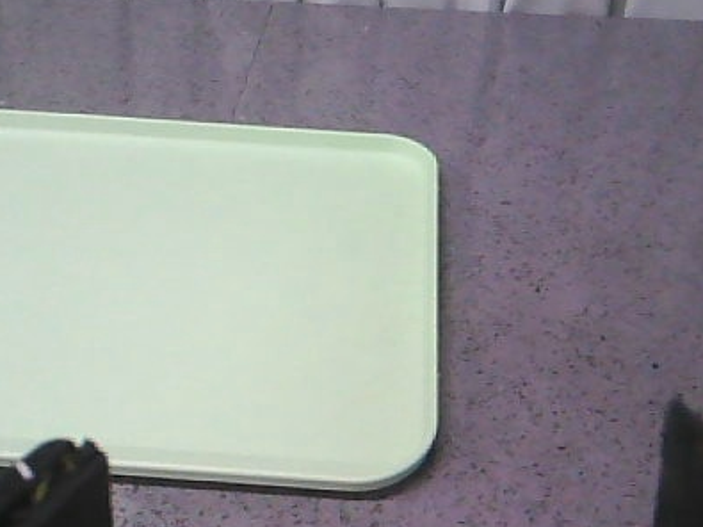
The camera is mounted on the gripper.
Give me the fingertip distance to the light-green tray @ [196, 298]. Tell me briefly.
Answer: About 0.327m straight-line.
